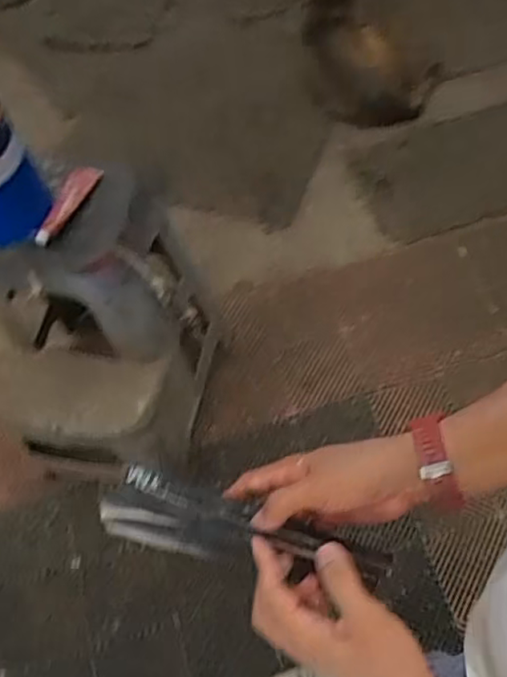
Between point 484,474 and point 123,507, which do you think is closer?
point 484,474

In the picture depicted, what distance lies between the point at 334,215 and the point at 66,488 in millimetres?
1112

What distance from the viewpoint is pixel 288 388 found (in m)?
1.641

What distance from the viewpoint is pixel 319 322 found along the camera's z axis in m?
1.700

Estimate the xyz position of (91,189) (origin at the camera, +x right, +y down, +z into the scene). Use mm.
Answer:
(-271, -244, 1161)

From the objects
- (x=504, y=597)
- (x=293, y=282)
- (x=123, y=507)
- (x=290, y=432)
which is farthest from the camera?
(x=293, y=282)

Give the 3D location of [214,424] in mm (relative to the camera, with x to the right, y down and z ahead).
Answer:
(-97, 227, 1601)

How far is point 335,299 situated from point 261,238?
12.42 inches

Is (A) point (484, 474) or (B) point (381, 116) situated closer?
(A) point (484, 474)

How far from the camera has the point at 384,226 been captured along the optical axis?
2.016 metres

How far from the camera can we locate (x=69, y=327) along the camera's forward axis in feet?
5.605

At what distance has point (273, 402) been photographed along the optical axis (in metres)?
1.630

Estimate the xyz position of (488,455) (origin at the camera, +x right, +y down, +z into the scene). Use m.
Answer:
(0.171, 0.085, 0.429)

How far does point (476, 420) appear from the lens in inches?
17.08

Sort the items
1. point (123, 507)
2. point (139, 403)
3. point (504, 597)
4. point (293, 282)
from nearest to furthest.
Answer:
point (504, 597) → point (123, 507) → point (139, 403) → point (293, 282)

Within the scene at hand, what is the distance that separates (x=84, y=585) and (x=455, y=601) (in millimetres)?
842

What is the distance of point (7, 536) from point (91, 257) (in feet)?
2.617

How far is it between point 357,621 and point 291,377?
1.268 metres

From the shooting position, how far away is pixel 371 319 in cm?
169.3

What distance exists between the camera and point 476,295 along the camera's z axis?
1.676m

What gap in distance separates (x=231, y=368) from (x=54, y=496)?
1.839 feet

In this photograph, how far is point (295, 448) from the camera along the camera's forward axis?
160.4 centimetres
